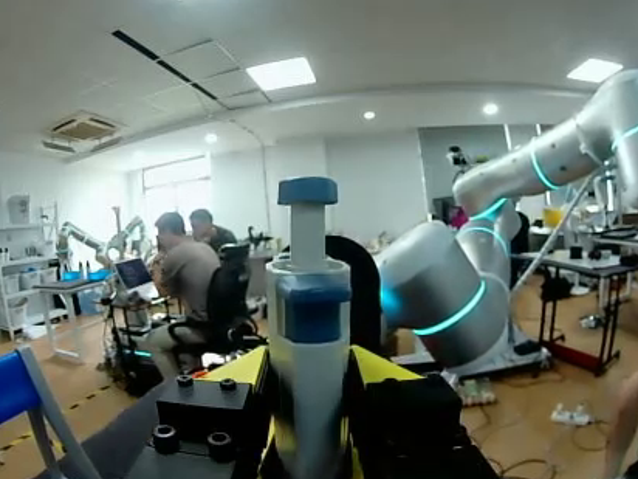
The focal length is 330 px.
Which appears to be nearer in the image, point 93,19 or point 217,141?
point 93,19

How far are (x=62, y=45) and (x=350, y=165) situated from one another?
14.473 ft

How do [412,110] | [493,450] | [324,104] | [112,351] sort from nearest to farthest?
1. [493,450]
2. [112,351]
3. [324,104]
4. [412,110]

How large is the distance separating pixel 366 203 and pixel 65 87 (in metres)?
4.469

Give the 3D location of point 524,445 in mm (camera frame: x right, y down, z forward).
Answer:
(1009, 1015, 1138)

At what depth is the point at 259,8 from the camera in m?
1.850

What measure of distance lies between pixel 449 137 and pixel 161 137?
4.558 m

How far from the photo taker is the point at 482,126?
16.438ft

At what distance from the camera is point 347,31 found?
7.557 feet

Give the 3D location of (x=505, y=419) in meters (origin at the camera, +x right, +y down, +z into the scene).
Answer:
(1.030, 0.994, 1.398)

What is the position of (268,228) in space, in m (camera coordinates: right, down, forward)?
(-0.823, -0.175, 5.360)

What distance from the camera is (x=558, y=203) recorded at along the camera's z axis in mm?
4755

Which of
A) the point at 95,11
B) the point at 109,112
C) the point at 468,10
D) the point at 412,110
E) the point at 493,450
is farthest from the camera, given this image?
the point at 412,110

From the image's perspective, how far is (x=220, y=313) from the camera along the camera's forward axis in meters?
1.883

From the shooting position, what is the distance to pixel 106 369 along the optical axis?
7.570 ft

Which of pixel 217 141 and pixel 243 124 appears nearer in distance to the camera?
pixel 243 124

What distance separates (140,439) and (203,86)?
3.297 metres

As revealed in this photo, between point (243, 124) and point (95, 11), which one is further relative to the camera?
point (243, 124)

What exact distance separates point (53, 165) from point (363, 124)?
4.992 meters

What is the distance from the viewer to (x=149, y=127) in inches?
154.13

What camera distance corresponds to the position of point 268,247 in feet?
15.499

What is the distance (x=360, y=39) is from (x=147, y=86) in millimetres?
2072

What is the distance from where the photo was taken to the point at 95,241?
7.805 feet
